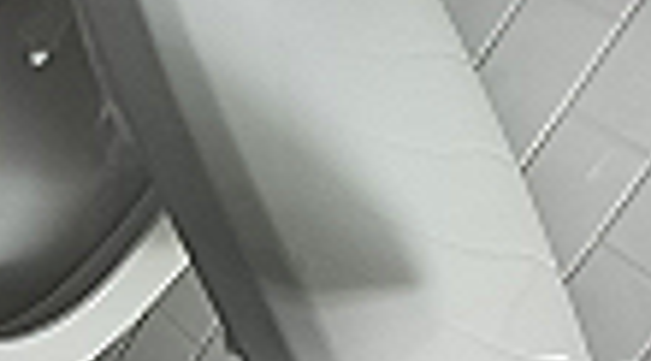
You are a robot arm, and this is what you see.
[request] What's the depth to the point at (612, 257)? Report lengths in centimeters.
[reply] 42.2
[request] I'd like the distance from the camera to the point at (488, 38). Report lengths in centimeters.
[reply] 46.1
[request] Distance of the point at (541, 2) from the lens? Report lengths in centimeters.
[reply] 44.8
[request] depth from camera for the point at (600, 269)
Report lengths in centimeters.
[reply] 42.5
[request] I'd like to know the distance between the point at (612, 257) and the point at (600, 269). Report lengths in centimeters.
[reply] 1.3
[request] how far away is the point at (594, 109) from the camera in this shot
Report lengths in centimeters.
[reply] 42.8
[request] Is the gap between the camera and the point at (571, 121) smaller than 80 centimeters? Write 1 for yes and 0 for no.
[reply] 1
